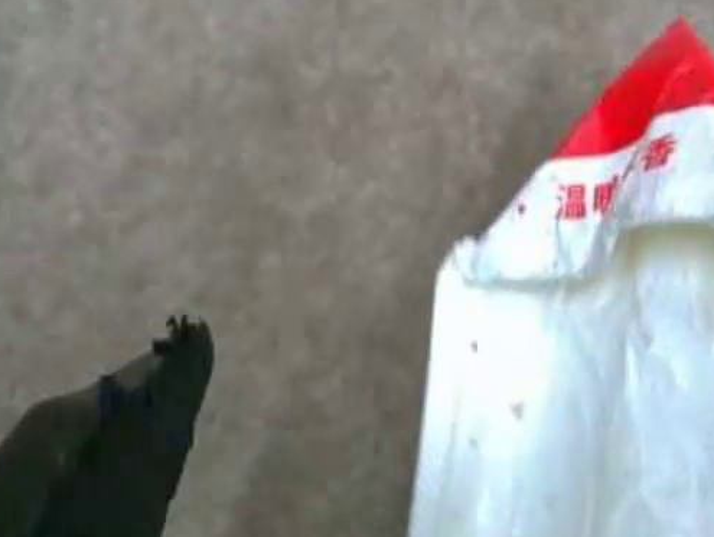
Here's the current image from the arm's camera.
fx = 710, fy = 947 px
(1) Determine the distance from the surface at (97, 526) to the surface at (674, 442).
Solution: 9.7 cm
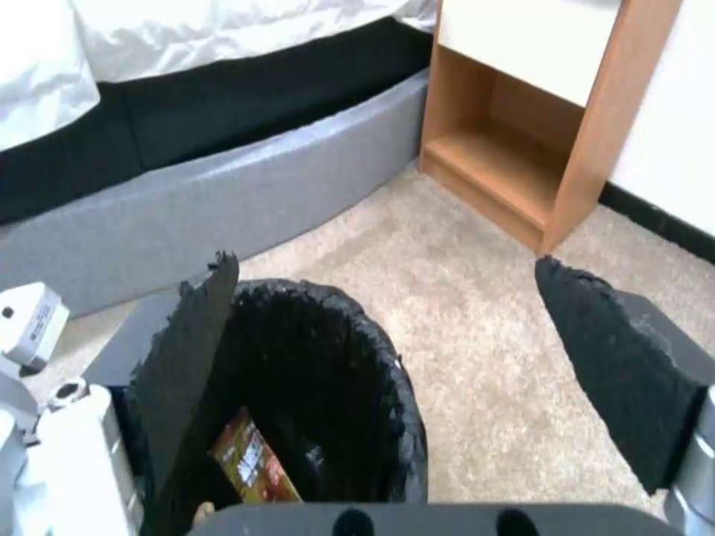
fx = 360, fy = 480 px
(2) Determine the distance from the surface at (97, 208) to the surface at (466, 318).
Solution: 69.6 cm
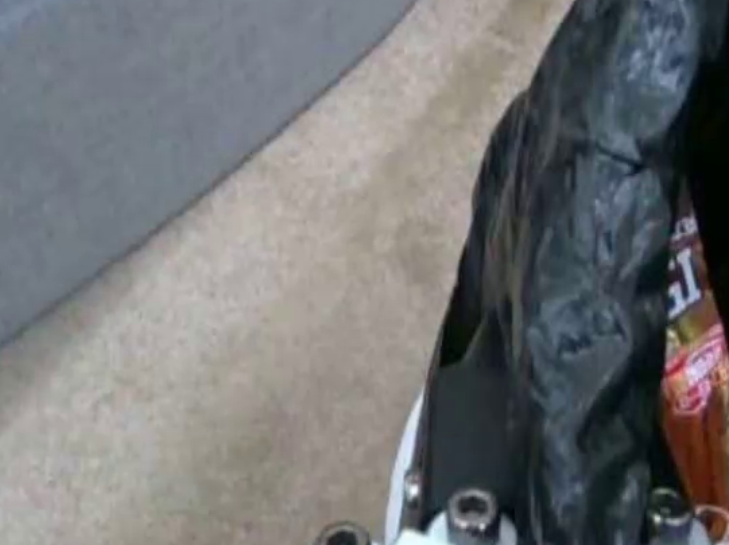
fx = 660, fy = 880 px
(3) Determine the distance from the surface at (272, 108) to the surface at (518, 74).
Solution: 25.3 cm
